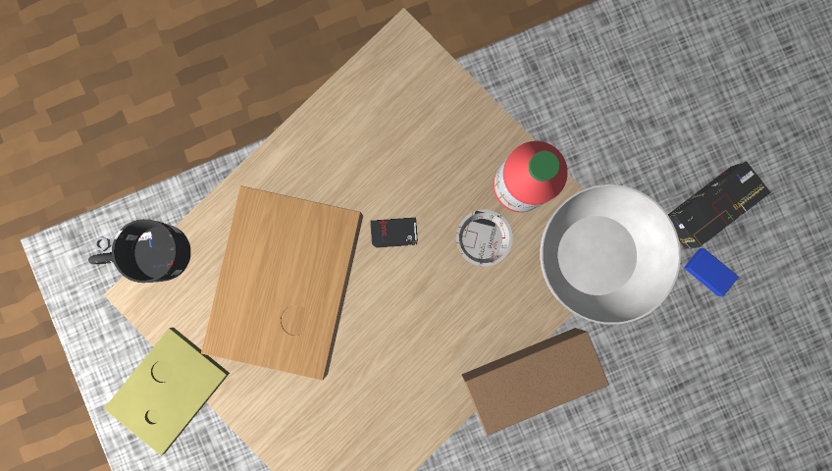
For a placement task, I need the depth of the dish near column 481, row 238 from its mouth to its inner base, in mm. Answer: ~23 millimetres
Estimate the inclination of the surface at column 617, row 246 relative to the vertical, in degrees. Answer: ~90 deg
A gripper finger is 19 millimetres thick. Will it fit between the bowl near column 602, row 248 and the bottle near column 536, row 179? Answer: no
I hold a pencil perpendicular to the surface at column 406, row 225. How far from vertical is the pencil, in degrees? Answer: ~0 deg
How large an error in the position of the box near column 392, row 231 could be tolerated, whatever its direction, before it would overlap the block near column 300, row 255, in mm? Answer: ~17 millimetres
